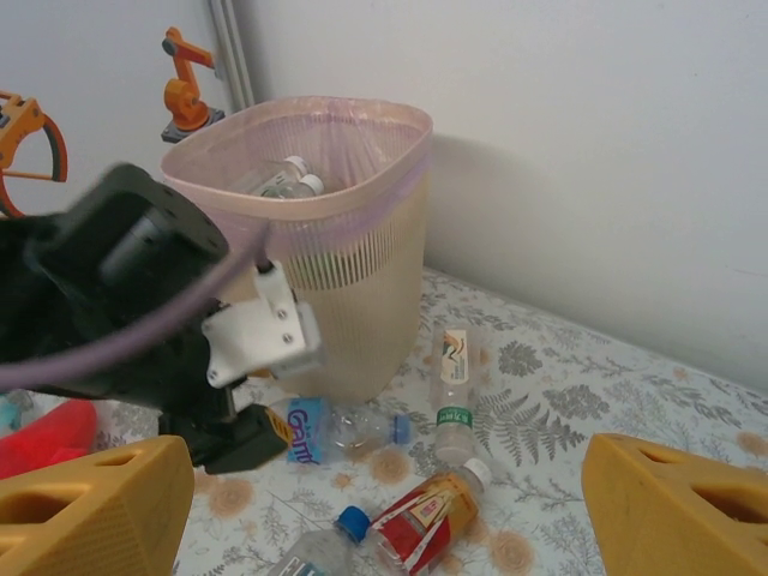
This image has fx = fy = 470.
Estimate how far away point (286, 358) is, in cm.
30.0
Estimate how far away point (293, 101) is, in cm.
59.3
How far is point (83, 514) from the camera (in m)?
0.06
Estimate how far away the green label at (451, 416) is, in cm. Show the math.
Actual size ≈ 3.8 cm
Endpoints: (437, 415), (471, 418)
Size in pixels = sqrt((471 - 437)^2 + (418 - 415)^2) = 34 px
Depth = focal length * actual size / size in pixels = 470 * 3.8 / 34 = 52.5 cm
